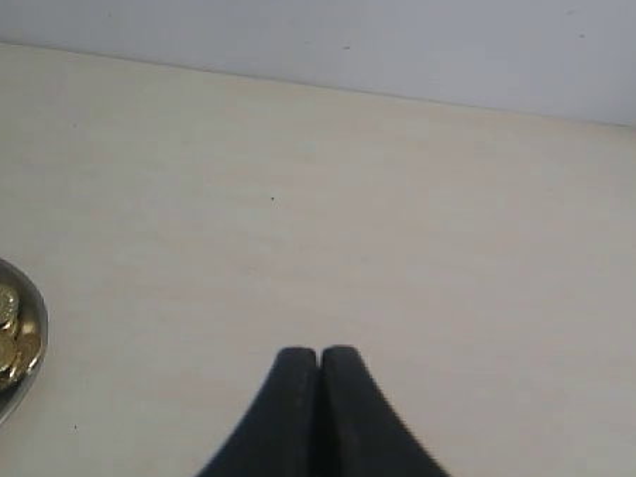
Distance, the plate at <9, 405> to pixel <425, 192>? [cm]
roughly 32.9 cm
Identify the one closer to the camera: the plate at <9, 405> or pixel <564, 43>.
The plate at <9, 405> is in front.
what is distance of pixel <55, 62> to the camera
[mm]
Roughly 700 mm from the viewpoint.
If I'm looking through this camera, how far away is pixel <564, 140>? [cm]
Maybe 63.1 cm.
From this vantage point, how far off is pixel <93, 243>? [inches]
It's roughly 18.0 in from the lens.
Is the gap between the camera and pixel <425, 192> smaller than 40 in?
yep
